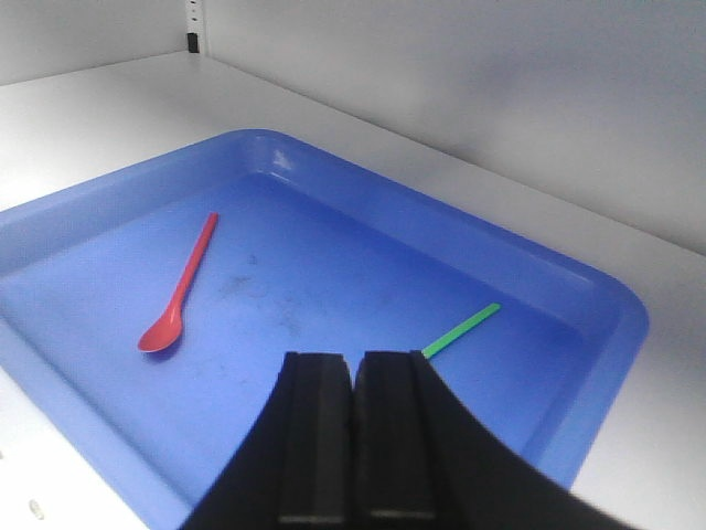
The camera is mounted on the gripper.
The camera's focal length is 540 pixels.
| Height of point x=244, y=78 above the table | 0.0cm |
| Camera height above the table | 21.2cm |
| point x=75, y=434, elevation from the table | 2.5cm |
